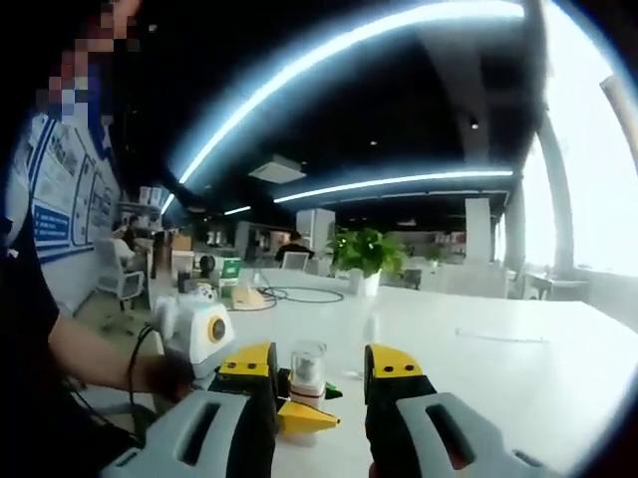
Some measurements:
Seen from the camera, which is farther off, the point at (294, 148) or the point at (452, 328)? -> The point at (294, 148).
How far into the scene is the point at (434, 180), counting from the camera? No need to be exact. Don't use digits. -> Three hundred ninety-eight centimetres.
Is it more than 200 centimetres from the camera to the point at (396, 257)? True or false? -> False.
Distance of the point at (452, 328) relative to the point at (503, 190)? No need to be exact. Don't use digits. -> Five hundred eleven centimetres.
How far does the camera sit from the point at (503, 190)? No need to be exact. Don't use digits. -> Three hundred fifty-nine centimetres.
